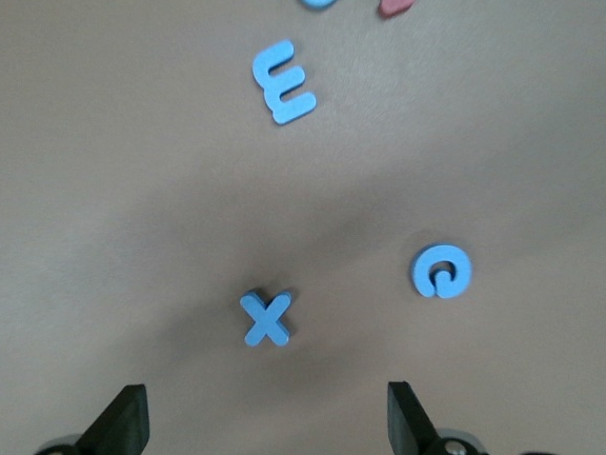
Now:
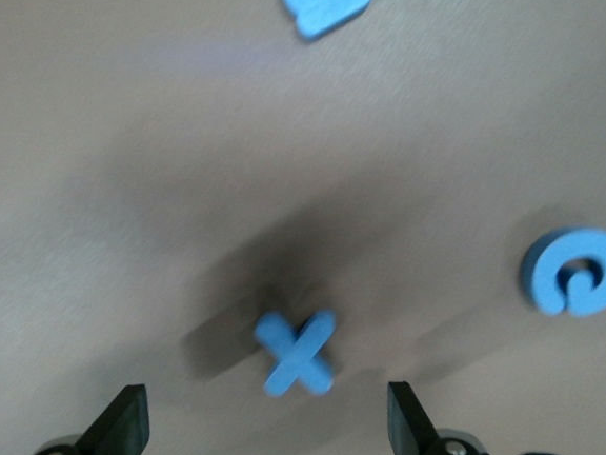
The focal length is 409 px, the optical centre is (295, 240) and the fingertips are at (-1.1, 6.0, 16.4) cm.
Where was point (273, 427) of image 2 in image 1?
[249, 369]
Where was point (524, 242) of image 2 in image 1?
[410, 251]
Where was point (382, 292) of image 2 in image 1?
[322, 280]
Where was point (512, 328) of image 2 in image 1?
[404, 305]
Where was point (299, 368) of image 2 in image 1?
[267, 327]
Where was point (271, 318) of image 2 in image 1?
[250, 294]
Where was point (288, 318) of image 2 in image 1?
[261, 295]
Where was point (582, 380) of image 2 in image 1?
[450, 341]
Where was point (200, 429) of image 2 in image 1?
[199, 369]
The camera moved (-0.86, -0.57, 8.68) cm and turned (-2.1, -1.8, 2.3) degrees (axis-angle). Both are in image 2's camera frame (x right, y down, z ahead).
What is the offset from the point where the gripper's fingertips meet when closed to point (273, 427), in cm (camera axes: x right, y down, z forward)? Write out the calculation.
Match in image 1: (249, 369)
Lens distortion: small
Corrected for the turn = (249, 369) rotated by (2.1, 1.8, -2.3) degrees = (267, 354)
Parallax in y = 354 - 427 = -73 px
Pixels from centre = 354 - 240 = 114 px
Depth = (focal length × move down - pixels from centre × move ahead) / parallax = (409 × (-0.57) - 114 × 8.68) / (-73) = (-233.13 - 989.52) / (-73) = -1222.65 / (-73) = 16.7 cm
Right of the camera = (x - centre x) × depth / focal length = (273 - 295) × 16.7 / 409 = -0.9 cm
Down from the camera = (y - centre y) × depth / focal length = (427 - 240) × 16.7 / 409 = 7.6 cm
From the fingertips = (right, down, depth) - fingertips = (-0.9, 7.6, 16.7) - (-1.1, 6.0, 16.4) = (0.2, 1.6, 0.3) cm
Would the fingertips close on that exact spot? maybe
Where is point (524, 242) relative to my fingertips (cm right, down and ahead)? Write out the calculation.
Match in image 1: (410, 251)
Lens distortion: small
Corrected for the turn = (410, 251) rotated by (2.1, 1.8, -2.3) degrees = (424, 231)
Parallax in x = 424 - 524 = -100 px
Pixels from centre = 424 - 295 = 129 px
Depth = (focal length × move right - pixels from centre × move ahead) / parallax = (409 × (-0.86) - 129 × 8.68) / (-100) = (-351.74 - 1119.72) / (-100) = -1471.46 / (-100) = 14.7 cm
Right of the camera = (x - centre x) × depth / focal length = (524 - 295) × 14.7 / 409 = 8.2 cm
Down from the camera = (y - centre y) × depth / focal length = (242 - 240) × 14.7 / 409 = 0.1 cm
From the fingertips = (right, down, depth) - fingertips = (8.2, 0.1, 14.7) - (-1.1, 6.0, 16.4) = (9.3, -5.9, -1.7) cm
Would the fingertips close on that exact spot? no
